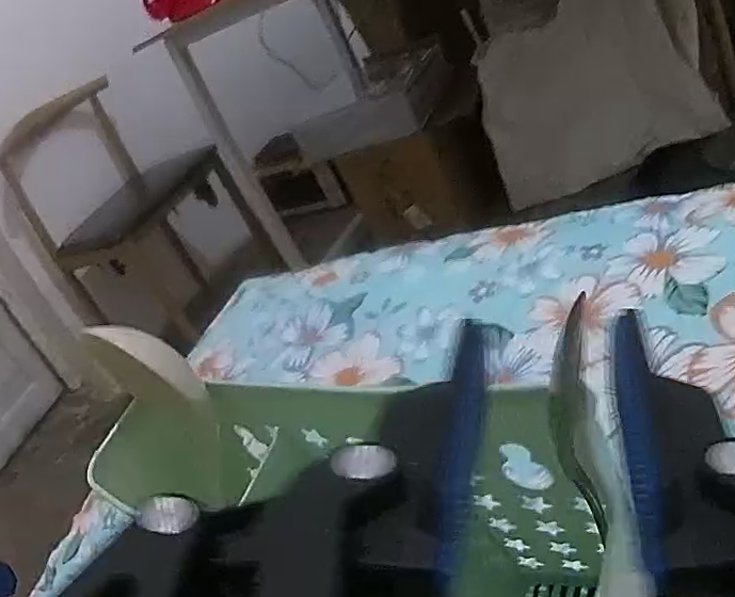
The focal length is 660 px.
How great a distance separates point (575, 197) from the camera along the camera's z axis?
142.6 cm

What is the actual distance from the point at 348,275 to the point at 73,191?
4.570 ft

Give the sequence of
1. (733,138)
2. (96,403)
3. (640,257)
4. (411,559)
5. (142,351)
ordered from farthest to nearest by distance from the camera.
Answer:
(96,403) → (733,138) → (640,257) → (142,351) → (411,559)

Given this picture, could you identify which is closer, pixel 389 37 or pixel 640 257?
pixel 640 257

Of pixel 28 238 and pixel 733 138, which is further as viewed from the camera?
pixel 28 238

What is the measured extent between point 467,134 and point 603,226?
1.083 metres

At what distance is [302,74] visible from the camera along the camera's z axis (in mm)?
2055

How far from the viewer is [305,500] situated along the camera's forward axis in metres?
0.078

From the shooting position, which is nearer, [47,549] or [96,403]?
[47,549]

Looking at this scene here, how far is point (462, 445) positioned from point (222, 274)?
193.6cm

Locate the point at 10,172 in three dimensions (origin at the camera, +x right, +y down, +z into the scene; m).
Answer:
(-0.890, -0.251, 1.415)

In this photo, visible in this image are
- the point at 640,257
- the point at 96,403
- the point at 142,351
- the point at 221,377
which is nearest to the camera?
the point at 142,351

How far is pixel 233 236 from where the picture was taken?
81.43 inches

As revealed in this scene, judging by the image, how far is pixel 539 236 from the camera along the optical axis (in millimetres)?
430

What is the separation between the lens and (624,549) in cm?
16.4

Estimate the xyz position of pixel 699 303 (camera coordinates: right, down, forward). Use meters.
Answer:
(0.170, 0.007, 0.311)

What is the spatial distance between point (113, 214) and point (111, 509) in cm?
117.2

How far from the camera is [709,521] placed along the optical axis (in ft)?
0.222

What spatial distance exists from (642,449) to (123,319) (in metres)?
1.802

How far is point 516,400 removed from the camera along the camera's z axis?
172 mm

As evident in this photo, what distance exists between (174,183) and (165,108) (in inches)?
20.62

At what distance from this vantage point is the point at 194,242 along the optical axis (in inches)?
76.92

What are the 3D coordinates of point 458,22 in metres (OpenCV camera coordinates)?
(0.275, -0.898, 2.003)
